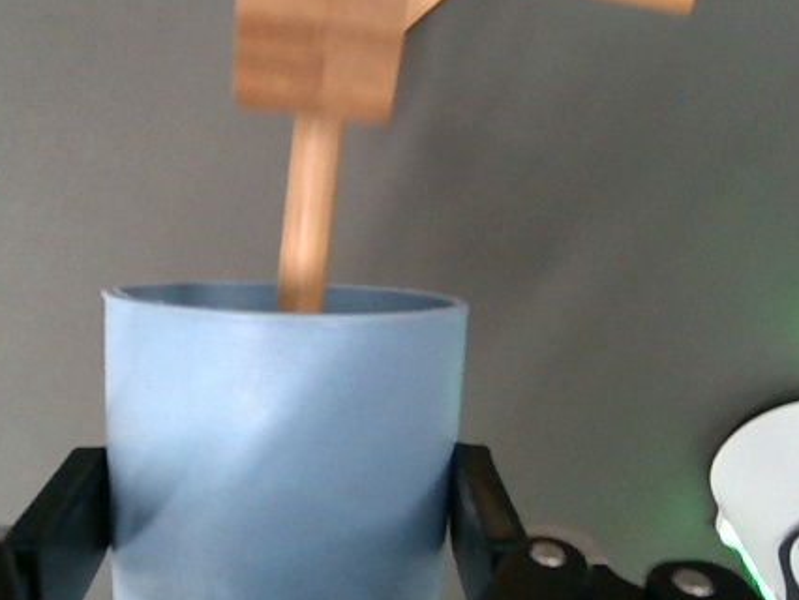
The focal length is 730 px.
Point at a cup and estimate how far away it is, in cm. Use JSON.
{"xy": [280, 441], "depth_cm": 12.1}
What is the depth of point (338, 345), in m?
0.12
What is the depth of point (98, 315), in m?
0.57
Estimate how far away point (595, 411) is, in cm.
57.1
